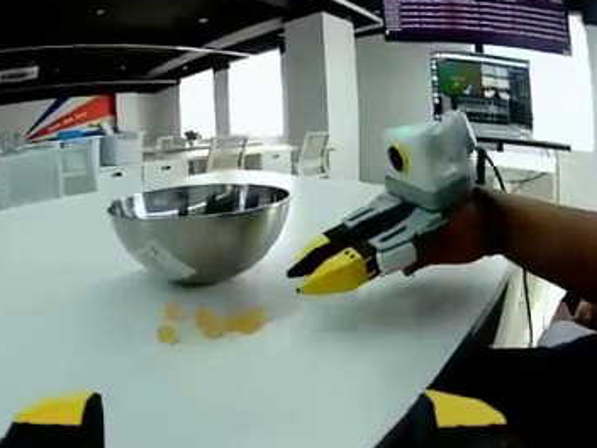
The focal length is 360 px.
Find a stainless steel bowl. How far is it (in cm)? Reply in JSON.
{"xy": [202, 233], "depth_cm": 30.6}
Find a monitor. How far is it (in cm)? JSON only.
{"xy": [480, 85], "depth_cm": 88.2}
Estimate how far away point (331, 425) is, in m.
0.18
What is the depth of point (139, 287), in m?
0.38
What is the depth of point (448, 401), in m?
0.09
